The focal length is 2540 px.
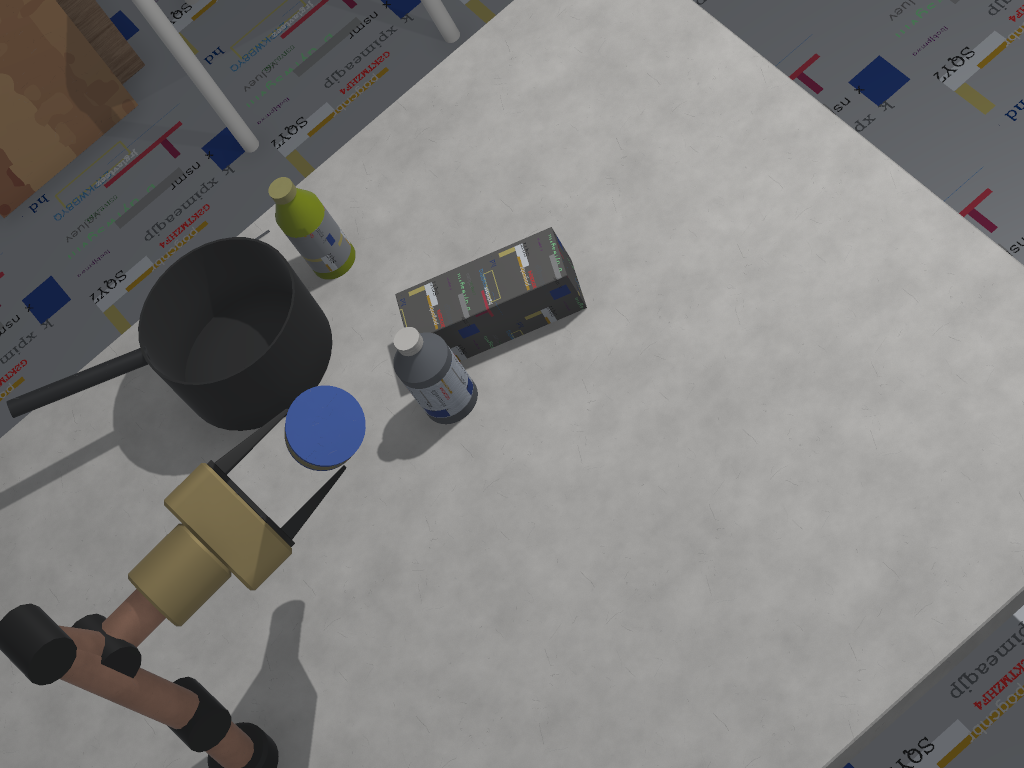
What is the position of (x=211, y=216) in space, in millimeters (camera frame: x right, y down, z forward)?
(-494, -275, 4177)

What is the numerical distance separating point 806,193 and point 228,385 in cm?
69.2

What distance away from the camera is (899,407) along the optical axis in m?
2.70

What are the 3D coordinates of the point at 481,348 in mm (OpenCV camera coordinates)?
(-35, -41, 2917)

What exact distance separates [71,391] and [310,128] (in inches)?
52.64

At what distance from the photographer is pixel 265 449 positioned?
116.63 inches

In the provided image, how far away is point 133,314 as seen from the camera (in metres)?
4.13

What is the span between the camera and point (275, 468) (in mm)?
2943

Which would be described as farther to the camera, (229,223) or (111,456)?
(229,223)

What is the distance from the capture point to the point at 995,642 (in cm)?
331.9

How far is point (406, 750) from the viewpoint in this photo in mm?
2695

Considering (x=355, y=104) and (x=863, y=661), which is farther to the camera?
(x=355, y=104)

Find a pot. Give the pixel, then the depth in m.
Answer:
(220, 337), 3.066 m

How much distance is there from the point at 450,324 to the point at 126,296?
1405 mm

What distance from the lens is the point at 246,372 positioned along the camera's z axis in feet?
9.47

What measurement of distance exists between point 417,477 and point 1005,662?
90.0cm

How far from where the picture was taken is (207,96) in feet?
13.42

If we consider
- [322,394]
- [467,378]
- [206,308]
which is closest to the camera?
[322,394]
